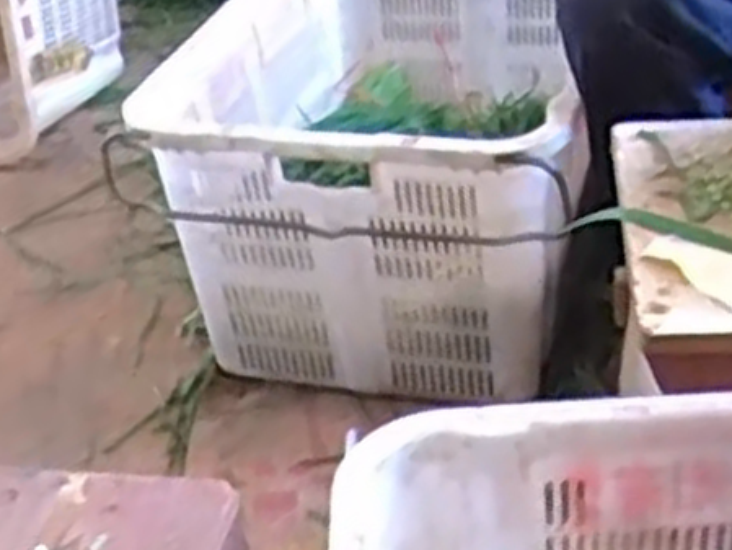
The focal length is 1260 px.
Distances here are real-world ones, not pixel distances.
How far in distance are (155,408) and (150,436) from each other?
1.89 inches

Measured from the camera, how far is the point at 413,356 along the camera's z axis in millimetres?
1370

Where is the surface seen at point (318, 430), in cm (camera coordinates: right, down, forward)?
(-5.3, 17.3, 139.9)

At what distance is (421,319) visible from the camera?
52.33 inches

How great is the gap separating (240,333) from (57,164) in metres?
0.715

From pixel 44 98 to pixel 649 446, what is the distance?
138.8 cm

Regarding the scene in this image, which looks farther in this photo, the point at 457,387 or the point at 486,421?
the point at 457,387

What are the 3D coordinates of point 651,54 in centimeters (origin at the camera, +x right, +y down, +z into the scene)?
(26.1, -20.1, 115.0)

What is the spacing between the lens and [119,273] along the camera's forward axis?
1740 millimetres

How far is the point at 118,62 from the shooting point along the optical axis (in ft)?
6.998

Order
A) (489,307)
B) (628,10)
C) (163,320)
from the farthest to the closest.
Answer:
(163,320)
(489,307)
(628,10)

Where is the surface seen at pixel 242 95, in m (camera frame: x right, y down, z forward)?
(-0.148, -0.215, 1.518)

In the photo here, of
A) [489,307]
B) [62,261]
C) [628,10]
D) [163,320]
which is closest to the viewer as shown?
[628,10]

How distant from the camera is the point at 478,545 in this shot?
88.4cm

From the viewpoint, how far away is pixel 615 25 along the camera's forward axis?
113.2 centimetres

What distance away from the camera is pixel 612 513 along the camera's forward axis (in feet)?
2.869

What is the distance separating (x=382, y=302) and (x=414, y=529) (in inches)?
19.03

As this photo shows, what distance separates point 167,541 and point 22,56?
1.298m

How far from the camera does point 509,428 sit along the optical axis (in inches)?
33.03

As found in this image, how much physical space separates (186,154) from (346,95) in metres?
0.515

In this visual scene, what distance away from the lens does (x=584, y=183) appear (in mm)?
1246

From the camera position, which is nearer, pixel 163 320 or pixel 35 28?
pixel 163 320

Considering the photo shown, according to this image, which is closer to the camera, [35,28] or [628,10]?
[628,10]
